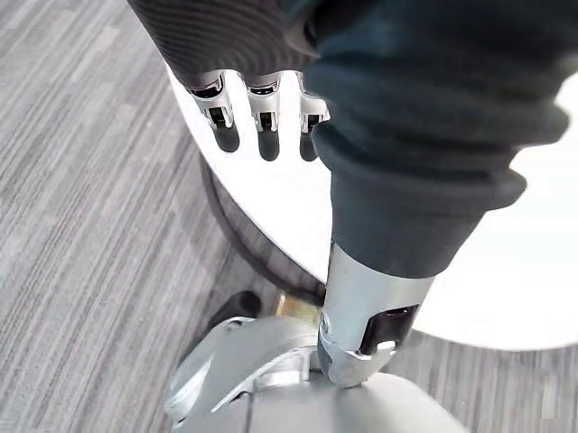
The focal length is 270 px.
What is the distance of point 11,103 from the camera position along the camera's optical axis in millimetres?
566

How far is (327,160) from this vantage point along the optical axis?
0.229 ft

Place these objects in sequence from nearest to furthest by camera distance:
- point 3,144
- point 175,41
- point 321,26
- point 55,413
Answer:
point 321,26 < point 175,41 < point 55,413 < point 3,144

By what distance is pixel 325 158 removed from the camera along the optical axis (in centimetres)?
7.0

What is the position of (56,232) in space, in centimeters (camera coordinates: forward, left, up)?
(51.2, 44.9, -1.4)

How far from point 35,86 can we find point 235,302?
635 millimetres

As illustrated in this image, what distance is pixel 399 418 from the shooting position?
0.536 ft

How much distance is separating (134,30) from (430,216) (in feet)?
2.864

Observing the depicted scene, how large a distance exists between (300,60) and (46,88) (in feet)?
2.555

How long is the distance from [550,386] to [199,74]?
3.169 ft

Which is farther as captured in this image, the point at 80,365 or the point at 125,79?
the point at 125,79

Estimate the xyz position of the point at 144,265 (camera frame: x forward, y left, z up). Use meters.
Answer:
(0.526, 0.291, -0.079)

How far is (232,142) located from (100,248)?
1.613ft

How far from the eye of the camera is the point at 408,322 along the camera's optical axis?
0.099 m

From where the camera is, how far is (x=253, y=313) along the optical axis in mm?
544

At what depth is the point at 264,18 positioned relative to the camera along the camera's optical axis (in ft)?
0.219

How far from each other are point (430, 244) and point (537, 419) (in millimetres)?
889

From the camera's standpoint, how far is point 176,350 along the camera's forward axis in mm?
505

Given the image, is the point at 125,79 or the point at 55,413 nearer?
the point at 55,413

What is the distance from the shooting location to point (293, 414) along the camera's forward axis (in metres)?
0.178

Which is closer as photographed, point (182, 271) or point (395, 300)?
point (395, 300)

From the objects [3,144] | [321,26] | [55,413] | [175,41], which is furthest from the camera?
[3,144]

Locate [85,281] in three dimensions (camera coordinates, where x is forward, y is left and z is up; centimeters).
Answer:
(50.0, 38.5, -10.5)
